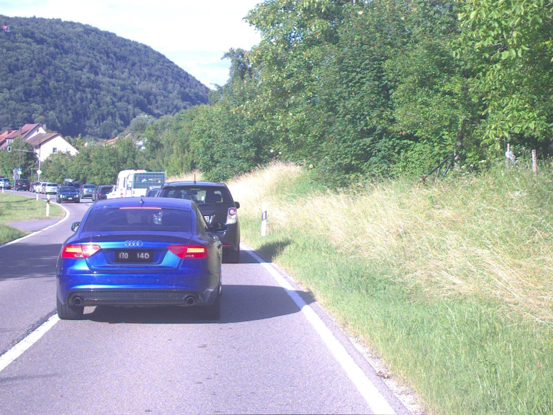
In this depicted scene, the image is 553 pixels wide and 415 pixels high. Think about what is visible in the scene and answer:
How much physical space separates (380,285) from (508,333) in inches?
233

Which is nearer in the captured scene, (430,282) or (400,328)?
(400,328)

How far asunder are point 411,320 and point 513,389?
12.7ft

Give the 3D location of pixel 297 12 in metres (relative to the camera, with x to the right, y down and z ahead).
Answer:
(0.87, -8.11, 49.59)

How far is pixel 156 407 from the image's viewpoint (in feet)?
26.8

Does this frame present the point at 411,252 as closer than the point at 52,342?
No

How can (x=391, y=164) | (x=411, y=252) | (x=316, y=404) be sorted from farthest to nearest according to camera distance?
(x=391, y=164) > (x=411, y=252) > (x=316, y=404)

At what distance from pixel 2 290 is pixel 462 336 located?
29.4 ft

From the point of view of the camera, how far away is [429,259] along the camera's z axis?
16913 mm

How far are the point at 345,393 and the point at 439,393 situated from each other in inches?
33.7

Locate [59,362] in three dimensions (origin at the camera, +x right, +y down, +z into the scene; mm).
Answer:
(-1863, 1320, 10201)

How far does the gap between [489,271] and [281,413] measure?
7333 millimetres

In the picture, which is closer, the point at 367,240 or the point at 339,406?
the point at 339,406

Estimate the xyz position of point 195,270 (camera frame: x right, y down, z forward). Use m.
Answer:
(-0.85, 0.65, 12.44)

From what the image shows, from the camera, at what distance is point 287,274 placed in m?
20.8

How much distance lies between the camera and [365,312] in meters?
13.2

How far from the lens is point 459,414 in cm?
759

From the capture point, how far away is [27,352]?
10.8 meters

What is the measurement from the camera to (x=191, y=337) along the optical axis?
1203cm

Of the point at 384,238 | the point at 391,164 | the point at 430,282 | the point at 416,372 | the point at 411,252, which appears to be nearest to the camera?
the point at 416,372

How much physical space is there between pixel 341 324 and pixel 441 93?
16.3 meters

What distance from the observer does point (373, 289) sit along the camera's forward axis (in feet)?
53.5

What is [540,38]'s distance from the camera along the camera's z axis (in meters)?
16.8
